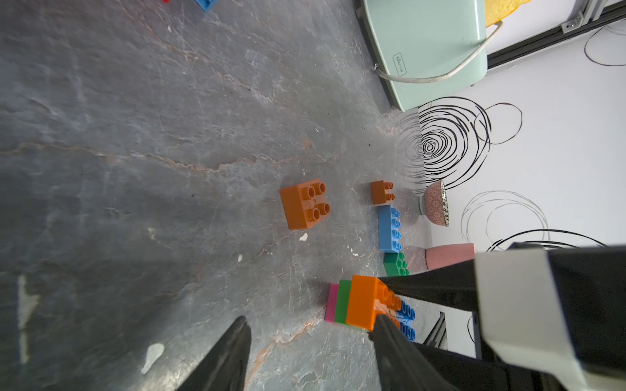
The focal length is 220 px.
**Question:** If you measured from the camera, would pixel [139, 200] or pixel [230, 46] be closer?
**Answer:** pixel [139, 200]

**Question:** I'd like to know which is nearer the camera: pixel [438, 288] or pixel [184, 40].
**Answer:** pixel [184, 40]

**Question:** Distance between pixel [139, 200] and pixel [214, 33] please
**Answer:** approx. 4.3 inches

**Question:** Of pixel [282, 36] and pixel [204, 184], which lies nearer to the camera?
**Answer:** pixel [204, 184]

